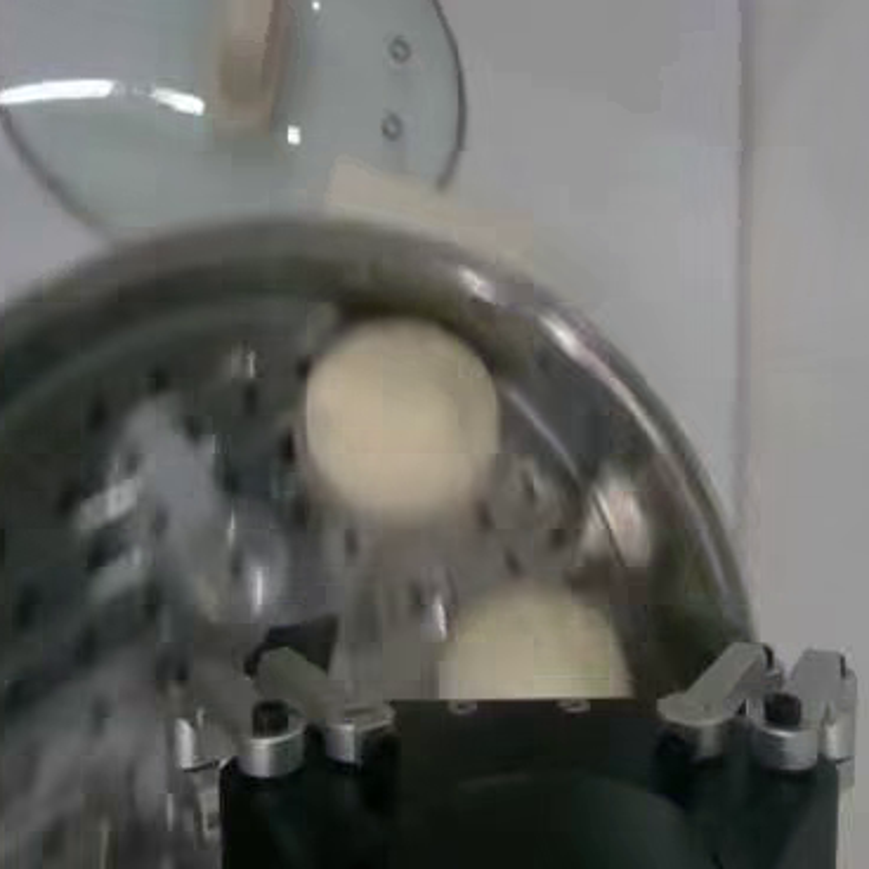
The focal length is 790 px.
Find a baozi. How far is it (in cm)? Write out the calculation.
Pixel: (530, 643)
Edges: (452, 641), (619, 641)
Apparent size = 619 - 452 = 167 px
True size ~ 6.4 cm
Depth = focal length * true size / apparent size = 790 * 6.4 / 167 = 30.3 cm
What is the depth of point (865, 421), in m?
0.478
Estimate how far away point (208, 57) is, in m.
0.468
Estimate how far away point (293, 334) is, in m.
0.306
